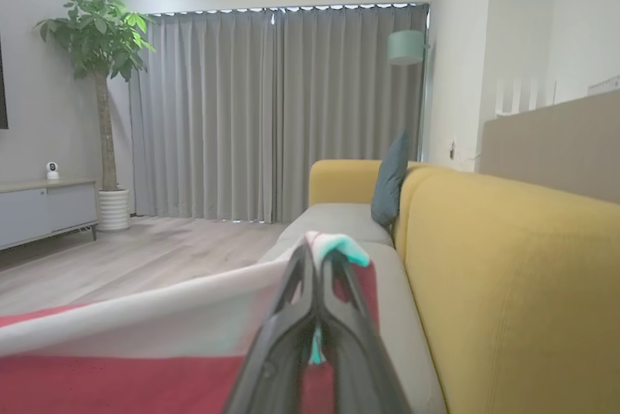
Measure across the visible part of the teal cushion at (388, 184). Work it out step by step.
Physical span ~ 45.8 cm
Endpoints: (381, 225), (398, 136)
Span in pixels = sqrt((398 - 381)**2 + (225 - 136)**2) = 91 px
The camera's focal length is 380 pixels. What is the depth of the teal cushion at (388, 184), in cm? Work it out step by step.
Distance from the camera = focal length * physical span / span in pixels = 380 * 45.8 / 91 = 191.3 cm
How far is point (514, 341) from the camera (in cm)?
51.0
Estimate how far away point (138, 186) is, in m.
4.072
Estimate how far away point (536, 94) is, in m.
1.615
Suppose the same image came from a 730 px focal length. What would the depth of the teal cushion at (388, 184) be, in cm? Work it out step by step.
Distance from the camera = focal length * physical span / span in pixels = 730 * 45.8 / 91 = 367.4 cm
